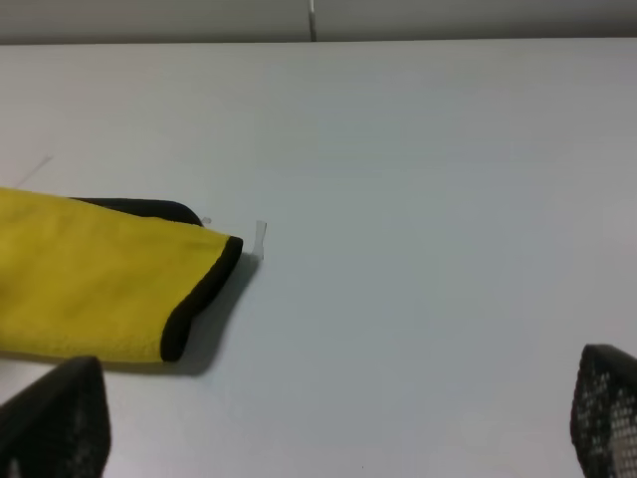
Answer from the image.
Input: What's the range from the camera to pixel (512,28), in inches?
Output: 24 inches
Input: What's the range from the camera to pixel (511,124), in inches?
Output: 20 inches
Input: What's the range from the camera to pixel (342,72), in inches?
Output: 23 inches
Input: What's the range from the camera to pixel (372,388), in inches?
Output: 15 inches
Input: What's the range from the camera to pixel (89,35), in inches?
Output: 25 inches
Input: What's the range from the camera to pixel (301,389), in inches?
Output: 15 inches
